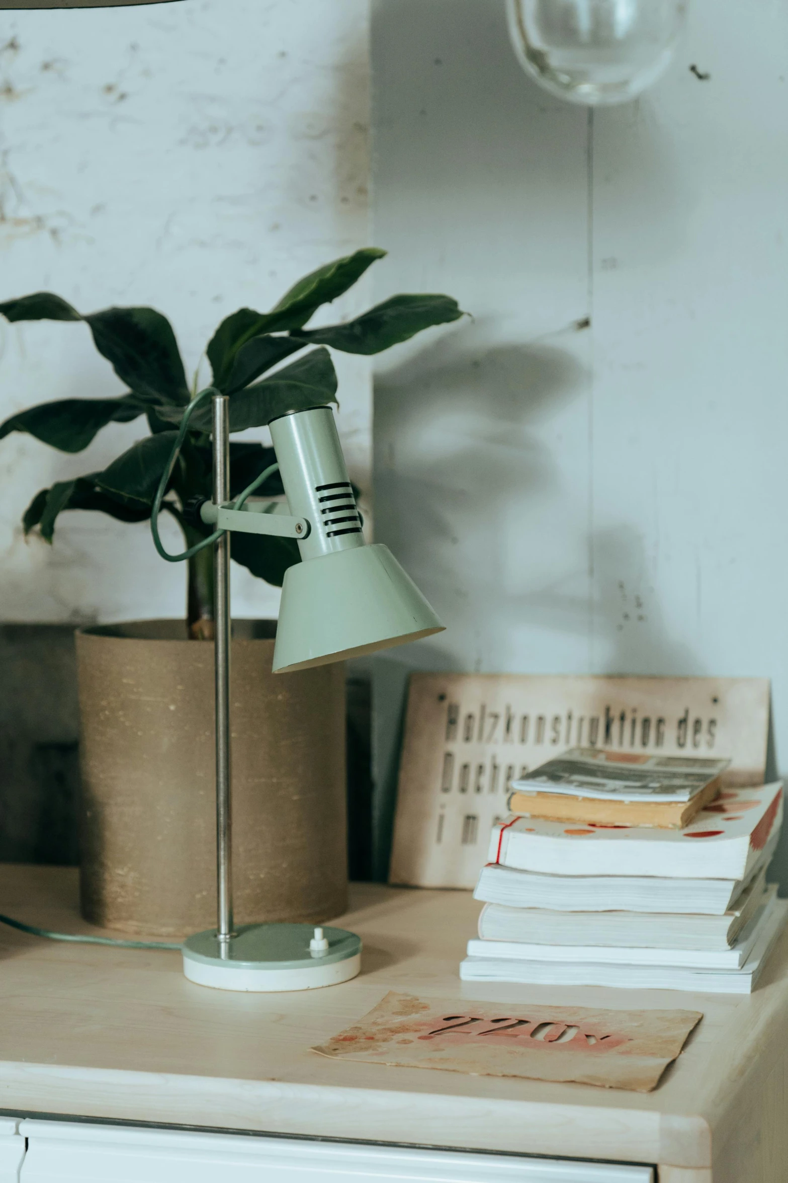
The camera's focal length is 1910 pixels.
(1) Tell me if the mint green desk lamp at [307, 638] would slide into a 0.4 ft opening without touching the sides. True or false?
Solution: False
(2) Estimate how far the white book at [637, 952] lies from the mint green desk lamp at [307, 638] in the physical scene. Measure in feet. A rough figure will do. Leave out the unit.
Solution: 1
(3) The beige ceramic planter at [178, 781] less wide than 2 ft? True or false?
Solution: True
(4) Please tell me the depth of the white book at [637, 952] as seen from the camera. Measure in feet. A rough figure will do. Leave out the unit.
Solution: 5
